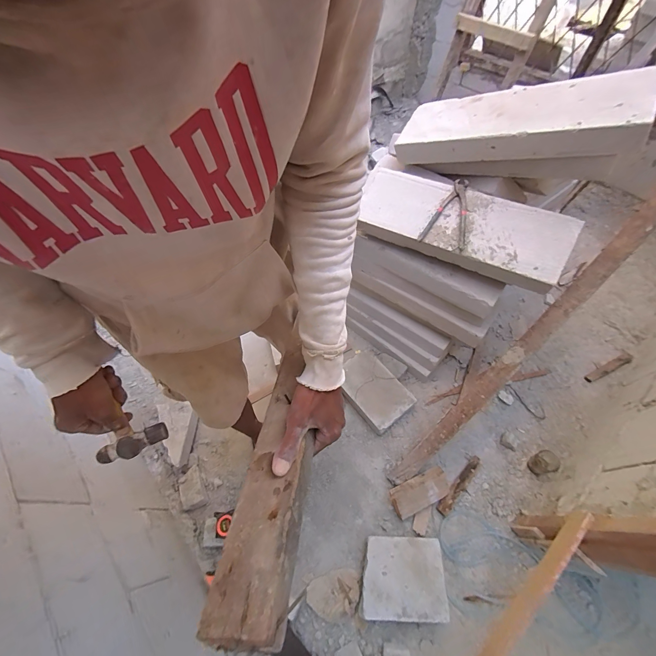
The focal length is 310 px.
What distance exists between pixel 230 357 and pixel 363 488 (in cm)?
75.8

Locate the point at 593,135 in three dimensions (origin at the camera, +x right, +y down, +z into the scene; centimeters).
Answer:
(60.2, -43.8, 69.8)

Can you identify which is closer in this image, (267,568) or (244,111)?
(244,111)

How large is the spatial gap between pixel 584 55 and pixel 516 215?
1855mm

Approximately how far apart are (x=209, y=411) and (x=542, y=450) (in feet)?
3.975

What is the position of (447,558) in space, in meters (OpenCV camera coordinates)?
(0.395, 0.760, 1.013)

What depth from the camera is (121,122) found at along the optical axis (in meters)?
0.170

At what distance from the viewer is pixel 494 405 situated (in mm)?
1275

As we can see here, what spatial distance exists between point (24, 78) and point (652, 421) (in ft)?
4.600

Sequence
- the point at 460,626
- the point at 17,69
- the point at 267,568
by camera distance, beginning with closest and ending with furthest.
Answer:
the point at 17,69 → the point at 267,568 → the point at 460,626

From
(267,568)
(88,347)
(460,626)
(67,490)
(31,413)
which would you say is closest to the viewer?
(267,568)

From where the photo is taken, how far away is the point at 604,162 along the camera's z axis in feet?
2.541

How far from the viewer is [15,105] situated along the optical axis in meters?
0.155

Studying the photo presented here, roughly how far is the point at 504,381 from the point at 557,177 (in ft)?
2.011

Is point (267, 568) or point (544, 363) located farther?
point (544, 363)

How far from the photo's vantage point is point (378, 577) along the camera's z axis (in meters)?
0.927

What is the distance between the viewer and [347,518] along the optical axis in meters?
1.081

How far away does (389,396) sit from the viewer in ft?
4.057

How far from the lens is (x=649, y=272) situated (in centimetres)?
165.0

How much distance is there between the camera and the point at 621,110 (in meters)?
0.664

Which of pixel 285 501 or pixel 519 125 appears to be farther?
pixel 519 125

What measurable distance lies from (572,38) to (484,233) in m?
2.014

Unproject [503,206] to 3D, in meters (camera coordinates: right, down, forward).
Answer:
(0.485, -0.336, 0.848)
